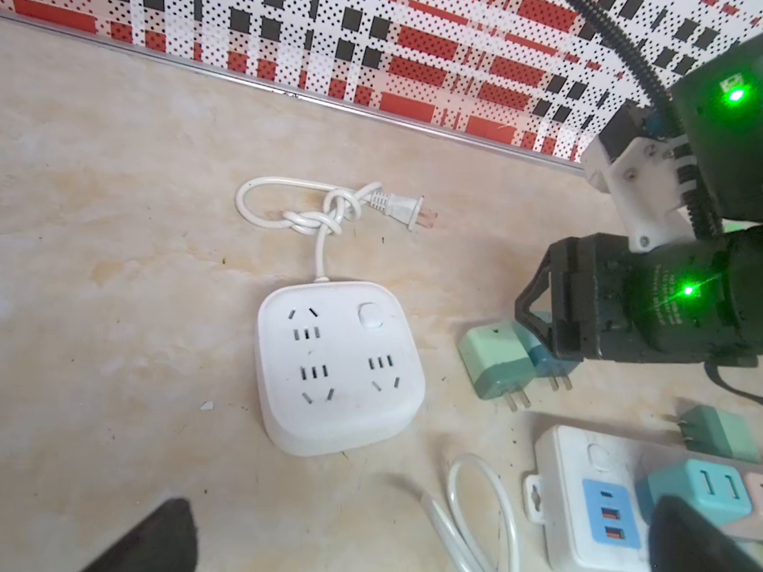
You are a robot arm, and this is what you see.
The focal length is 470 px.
If an outpainting tool extended the scene outward past the white square socket block at x=340, y=379, away from the plug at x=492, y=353, which border would grow, right or left? left
Would nudging the white square socket block at x=340, y=379 leftward in the camera's view give it more room from the plug? yes
